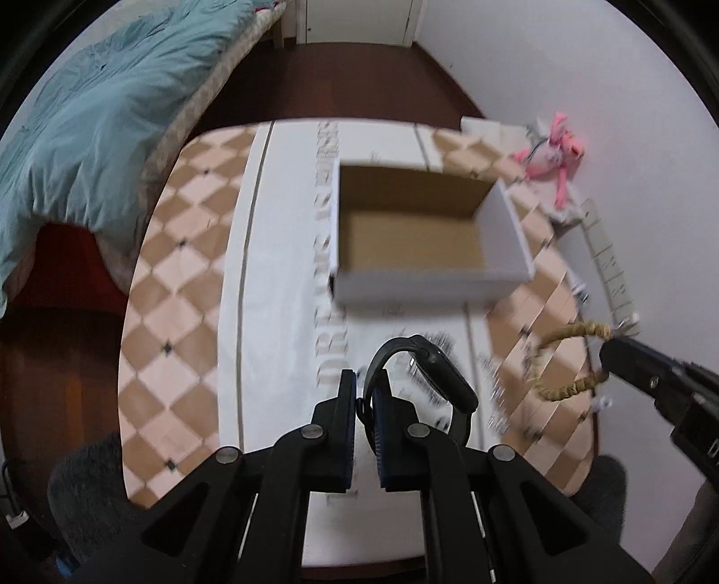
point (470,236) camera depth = 30.6cm
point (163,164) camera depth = 35.1cm
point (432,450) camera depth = 7.1cm
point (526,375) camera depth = 25.9cm
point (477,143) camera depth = 38.7cm
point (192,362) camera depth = 22.5cm
